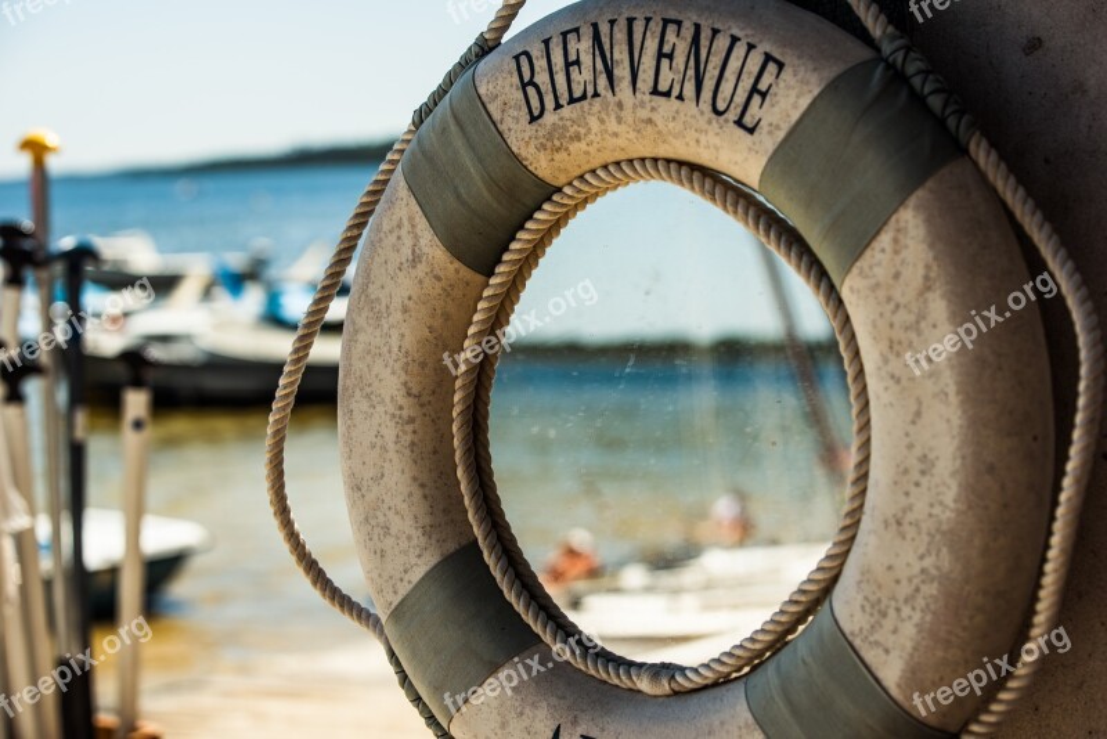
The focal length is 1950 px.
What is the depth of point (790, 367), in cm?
213.4
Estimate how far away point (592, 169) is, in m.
1.651
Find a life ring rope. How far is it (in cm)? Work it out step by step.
Position in the image: (479, 429)
Opposite edges: (628, 163), (653, 691)
Span in pixels = sqrt((653 - 628)^2 + (691 - 163)^2) = 529 px
True span ≈ 44.6 cm
Distance = focal length * true span / span in pixels = 1950 * 44.6 / 529 = 164.4 cm
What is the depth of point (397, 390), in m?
1.739
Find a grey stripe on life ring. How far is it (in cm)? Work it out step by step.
Position in the image: (854, 161)
Opposite edges: (804, 235), (907, 83)
Span in pixels = sqrt((907 - 804)^2 + (235 - 83)^2) = 184 px
True span ≈ 14.0 cm
Distance = focal length * true span / span in pixels = 1950 * 14.0 / 184 = 148.4 cm
